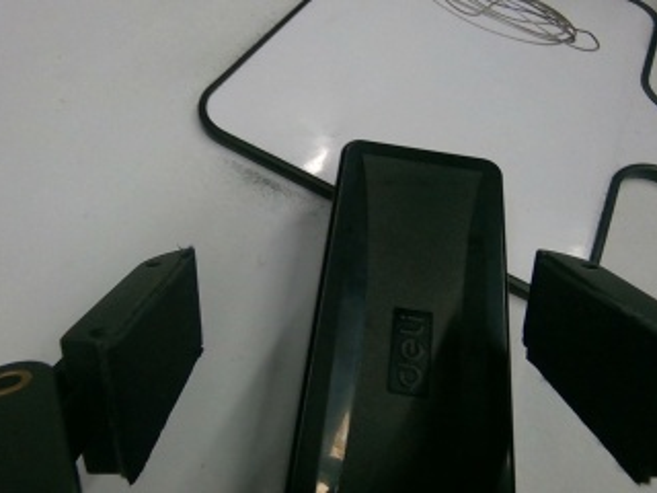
distance from the point at (x=557, y=153) to the black plastic eraser block at (x=407, y=339) is roughly 13.3 centimetres
The photo places the black plastic eraser block at (x=407, y=339) at a depth of 9.4 centimetres.
In the real scene, the point at (x=337, y=378) and the point at (x=191, y=418) are separated by 5.9 centimetres, point to point.
Going straight from the point at (x=42, y=81) to the point at (x=643, y=105) covers 26.6 centimetres.
Seen from the camera, the point at (x=337, y=378) lies at a depth of 9.0 centimetres.
In this photo, of the point at (x=403, y=266) and the point at (x=557, y=153), the one closer to the camera is the point at (x=403, y=266).
